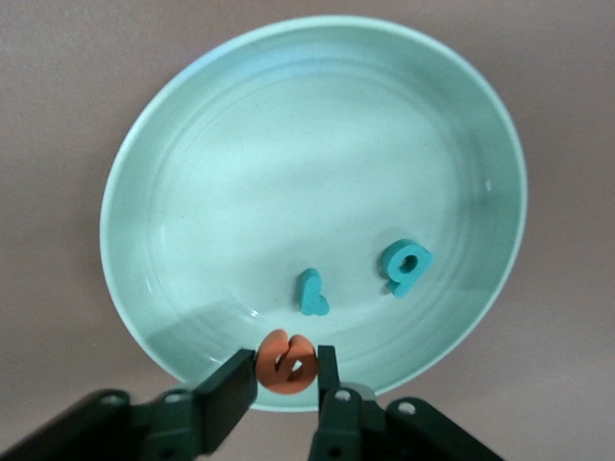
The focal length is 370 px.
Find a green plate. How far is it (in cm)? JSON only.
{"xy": [193, 144], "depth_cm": 16.0}
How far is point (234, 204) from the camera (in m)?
0.178
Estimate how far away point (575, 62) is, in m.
0.183
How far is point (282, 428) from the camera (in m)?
0.255
